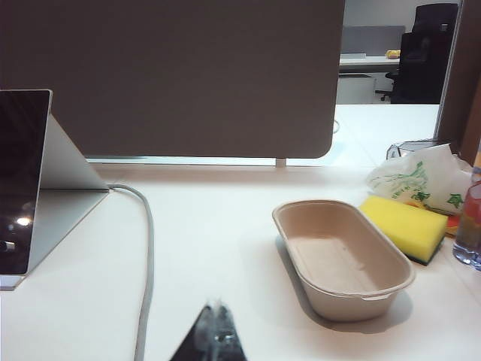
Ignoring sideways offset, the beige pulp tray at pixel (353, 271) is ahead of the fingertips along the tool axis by 8.4 inches.
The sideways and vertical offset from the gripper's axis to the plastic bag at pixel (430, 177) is 9.9 inches to the right and 6.2 inches down.
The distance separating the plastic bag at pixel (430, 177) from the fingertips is 17.7 inches.
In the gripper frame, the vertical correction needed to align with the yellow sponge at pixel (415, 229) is 7.1 inches down.
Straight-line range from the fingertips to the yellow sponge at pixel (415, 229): 14.7 inches.
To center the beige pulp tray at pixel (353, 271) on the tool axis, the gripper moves 5.0 inches to the right and 8.1 inches down.
